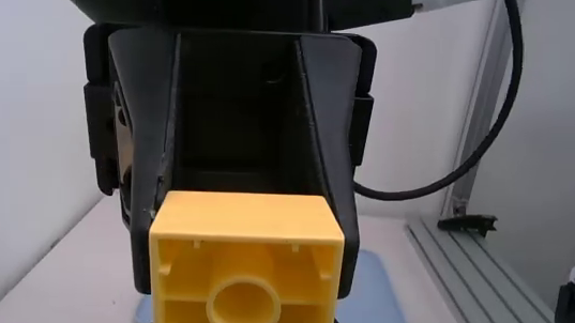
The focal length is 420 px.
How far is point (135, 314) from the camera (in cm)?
58.1
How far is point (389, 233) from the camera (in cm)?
87.3
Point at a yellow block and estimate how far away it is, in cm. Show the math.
Position in the image: (245, 264)
Opposite edges: (154, 317), (333, 317)
Size in pixels = 333 − 154 = 179 px
Actual size ≈ 3.1 cm
Distance from the camera = focal length × actual size ÷ size in pixels = 420 × 3.1 ÷ 179 = 7.3 cm
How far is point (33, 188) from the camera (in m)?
0.696
